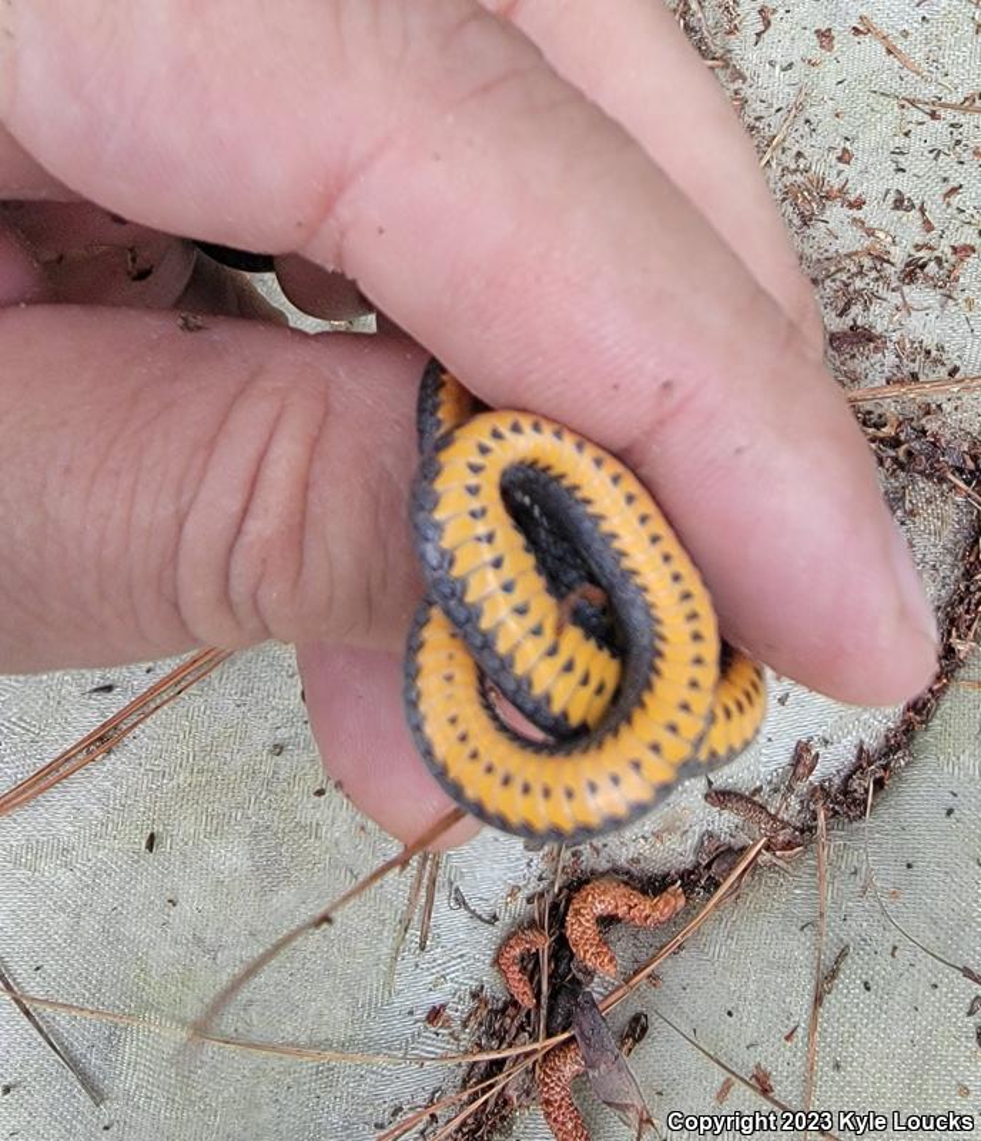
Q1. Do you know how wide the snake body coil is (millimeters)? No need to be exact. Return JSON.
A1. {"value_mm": 24}

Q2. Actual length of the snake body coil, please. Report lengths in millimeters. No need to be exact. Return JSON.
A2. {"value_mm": 37}

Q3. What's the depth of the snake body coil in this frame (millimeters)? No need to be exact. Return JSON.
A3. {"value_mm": 129}

